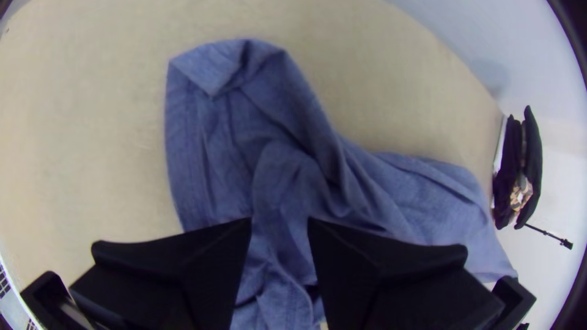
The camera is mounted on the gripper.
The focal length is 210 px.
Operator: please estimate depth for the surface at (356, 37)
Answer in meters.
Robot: 0.145 meters
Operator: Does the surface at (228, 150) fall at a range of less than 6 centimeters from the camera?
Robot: no
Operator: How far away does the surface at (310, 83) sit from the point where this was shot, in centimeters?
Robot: 14.1 centimeters
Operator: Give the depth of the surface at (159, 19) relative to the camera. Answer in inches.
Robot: 4.0 inches
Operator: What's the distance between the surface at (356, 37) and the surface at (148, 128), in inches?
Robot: 6.9 inches
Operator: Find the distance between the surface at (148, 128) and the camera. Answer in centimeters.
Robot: 11.5 centimeters
